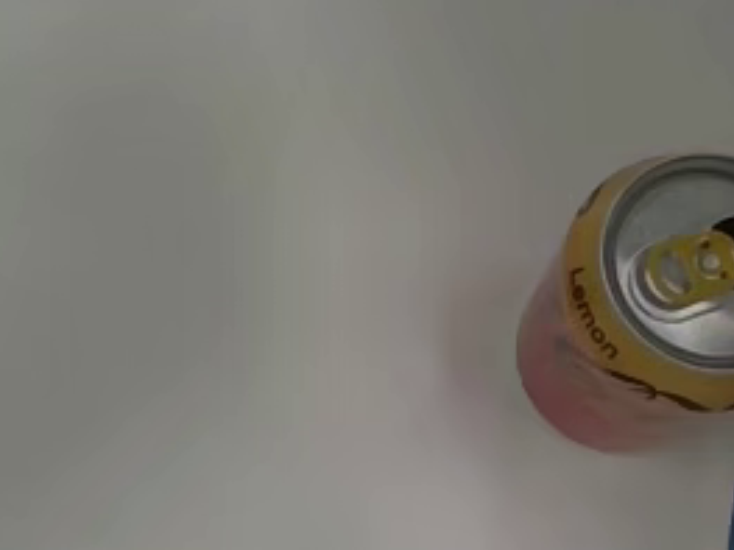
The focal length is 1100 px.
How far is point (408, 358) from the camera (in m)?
0.383
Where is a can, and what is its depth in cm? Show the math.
Location: (657, 297)
Endpoints: (613, 176), (717, 411)
Span in the image = √((717 − 613)² + (411 − 176)²) = 257 px
Actual span ≈ 6.2 cm
Depth = focal length × actual span ÷ span in the image = 1100 × 6.2 ÷ 257 = 26.5 cm
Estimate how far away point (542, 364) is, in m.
0.331
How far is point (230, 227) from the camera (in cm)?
40.1
